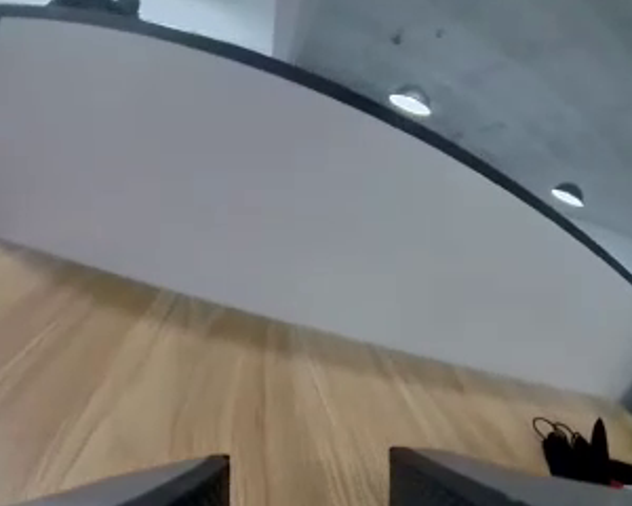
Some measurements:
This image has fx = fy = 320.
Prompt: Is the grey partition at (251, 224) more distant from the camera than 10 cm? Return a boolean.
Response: true

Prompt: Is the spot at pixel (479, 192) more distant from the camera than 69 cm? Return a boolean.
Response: false

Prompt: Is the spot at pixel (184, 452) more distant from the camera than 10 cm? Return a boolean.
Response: true

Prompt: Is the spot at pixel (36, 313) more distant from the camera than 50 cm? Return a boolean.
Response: false

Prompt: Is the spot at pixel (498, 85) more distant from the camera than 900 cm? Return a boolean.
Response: false

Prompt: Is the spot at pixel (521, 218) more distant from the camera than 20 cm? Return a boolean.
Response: true

